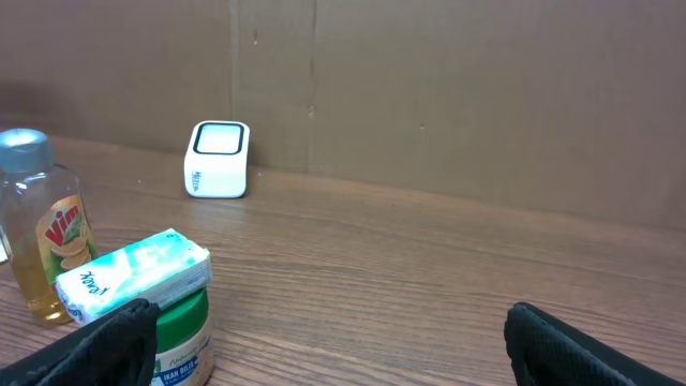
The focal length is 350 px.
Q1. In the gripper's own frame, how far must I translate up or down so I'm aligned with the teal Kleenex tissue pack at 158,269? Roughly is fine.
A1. 6 centimetres down

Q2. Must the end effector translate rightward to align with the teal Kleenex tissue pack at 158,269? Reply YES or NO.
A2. NO

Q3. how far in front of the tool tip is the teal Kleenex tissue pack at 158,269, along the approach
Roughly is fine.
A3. 10 centimetres

